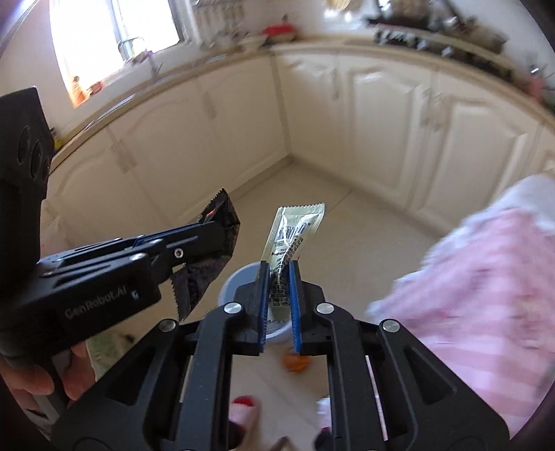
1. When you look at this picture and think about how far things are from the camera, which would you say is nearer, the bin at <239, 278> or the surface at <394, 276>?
The bin at <239, 278> is the nearer one.
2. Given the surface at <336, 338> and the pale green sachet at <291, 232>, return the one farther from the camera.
The pale green sachet at <291, 232>, by depth.
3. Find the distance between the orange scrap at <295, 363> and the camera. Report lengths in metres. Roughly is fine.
Maybe 0.60 m.
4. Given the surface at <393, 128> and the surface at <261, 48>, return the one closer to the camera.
The nearer one is the surface at <393, 128>.
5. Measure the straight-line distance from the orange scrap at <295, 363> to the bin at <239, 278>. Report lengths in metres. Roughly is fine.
Somewhere around 0.36 m.
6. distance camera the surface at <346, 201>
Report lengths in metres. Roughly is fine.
Around 1.12 m.
